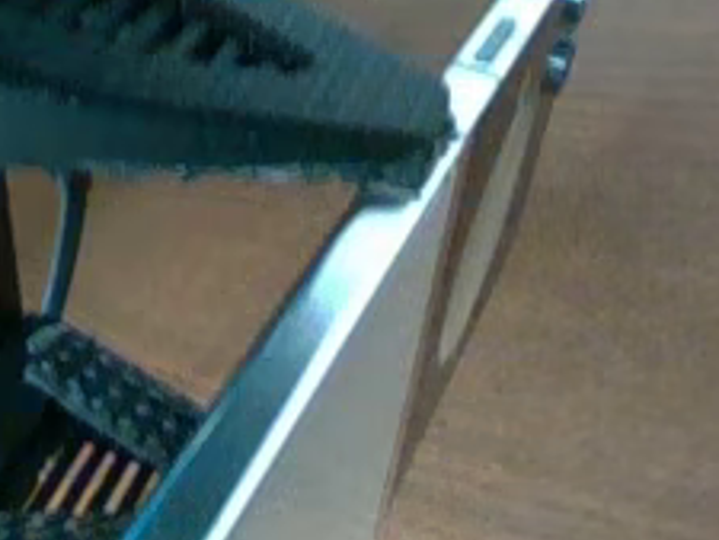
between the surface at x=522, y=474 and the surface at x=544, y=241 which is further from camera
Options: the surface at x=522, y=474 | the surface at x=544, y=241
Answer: the surface at x=544, y=241
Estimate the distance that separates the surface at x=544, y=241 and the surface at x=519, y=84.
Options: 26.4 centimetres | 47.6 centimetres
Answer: 26.4 centimetres
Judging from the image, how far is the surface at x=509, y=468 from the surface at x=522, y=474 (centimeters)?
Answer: 0.6 centimetres
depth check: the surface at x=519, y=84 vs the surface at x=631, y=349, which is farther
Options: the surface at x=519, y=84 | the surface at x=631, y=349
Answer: the surface at x=631, y=349
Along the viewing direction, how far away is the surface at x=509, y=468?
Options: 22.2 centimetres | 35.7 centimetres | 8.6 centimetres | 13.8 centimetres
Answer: 35.7 centimetres
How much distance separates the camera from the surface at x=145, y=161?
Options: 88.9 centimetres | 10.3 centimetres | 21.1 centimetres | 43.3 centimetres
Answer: 10.3 centimetres
